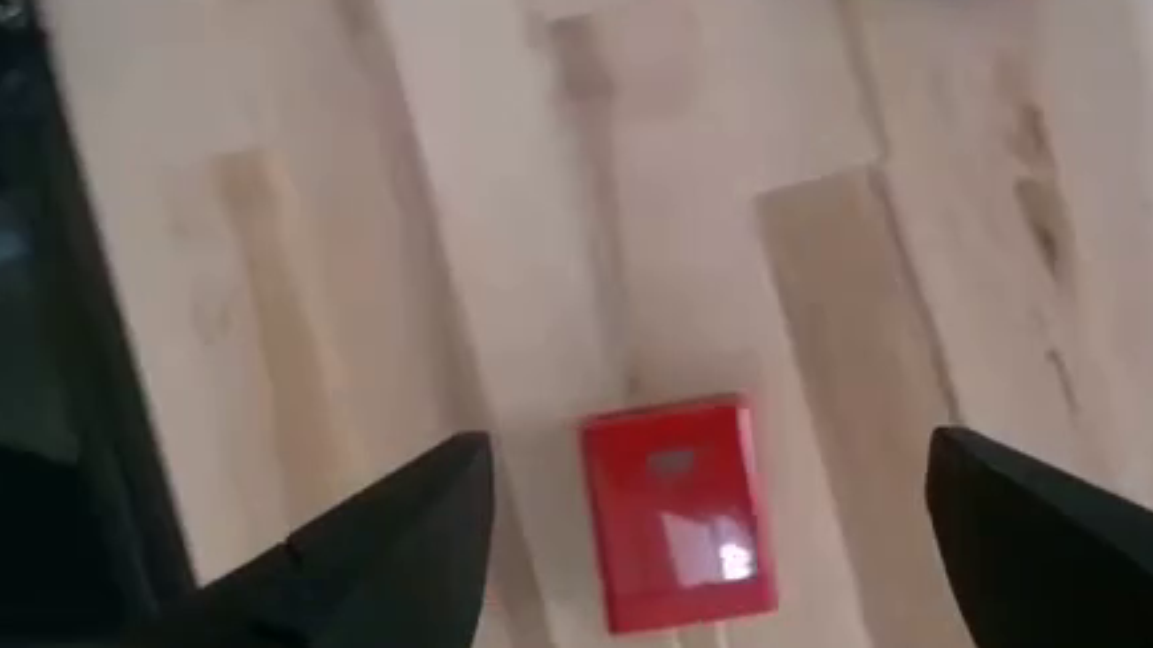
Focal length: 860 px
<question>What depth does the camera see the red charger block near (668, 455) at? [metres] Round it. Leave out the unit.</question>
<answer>0.22</answer>
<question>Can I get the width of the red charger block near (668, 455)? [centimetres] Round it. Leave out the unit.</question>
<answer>4</answer>
